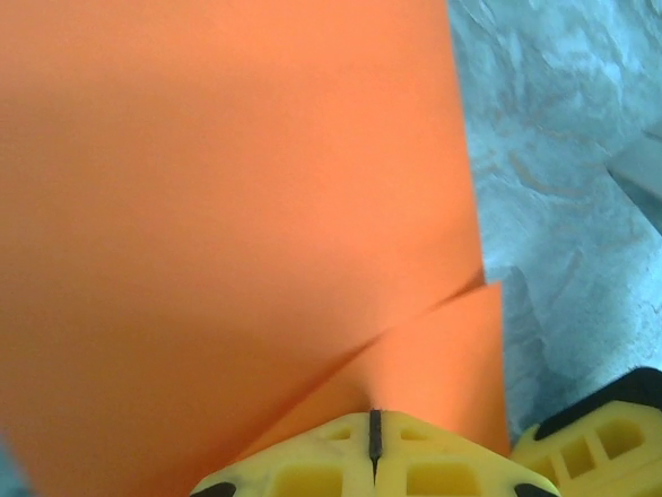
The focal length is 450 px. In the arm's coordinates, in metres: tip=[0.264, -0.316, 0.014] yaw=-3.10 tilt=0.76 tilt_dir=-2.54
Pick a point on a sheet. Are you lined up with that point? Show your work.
Sheet: at (226, 226)
Where the gripper would land if it went straight down: (363, 433)
Error right in the picture ≈ -0.029 m
Error up in the picture ≈ 0.043 m
Picture right, in the arm's axes = (cos(yaw), sin(yaw)) = (cos(-3.10), sin(-3.10)) = (-0.999, -0.042)
Picture up, in the arm's axes = (-sin(yaw), cos(yaw)) = (0.042, -0.999)
Move = error right * picture right + error up * picture up = -0.029 * (-0.999, -0.042) + 0.043 * (0.042, -0.999) = (0.031, -0.042) m
Target = tip + move = (0.264, -0.316) + (0.031, -0.042) = (0.295, -0.358) m
Distance to move = sqrt(0.031^2 + (-0.042)^2) = 0.052 m
Lined up (within 0.02 m)? 0.052 >= 0.02, so no
